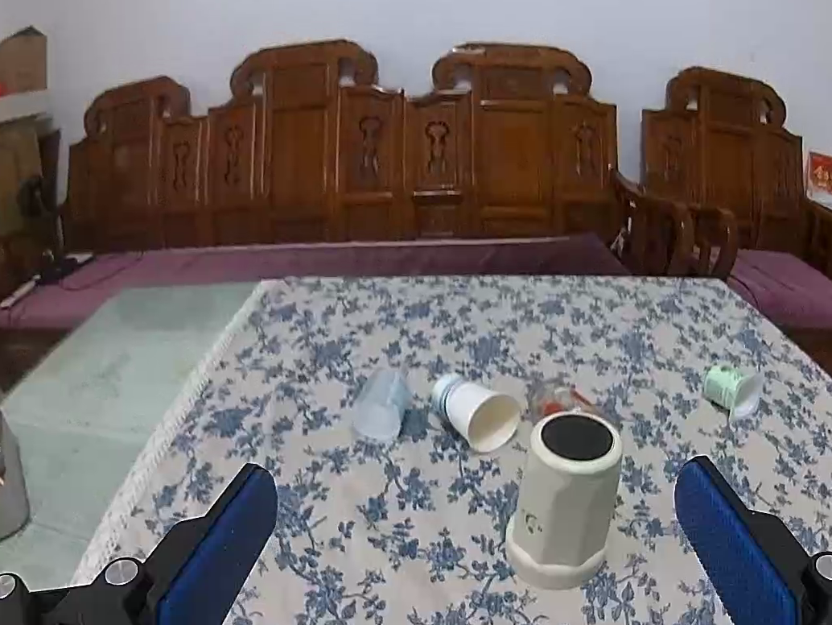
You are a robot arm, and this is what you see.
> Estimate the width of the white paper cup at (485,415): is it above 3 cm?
Yep
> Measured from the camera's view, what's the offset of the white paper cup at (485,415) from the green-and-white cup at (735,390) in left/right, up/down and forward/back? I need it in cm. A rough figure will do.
32 cm left, then 2 cm down, then 3 cm back
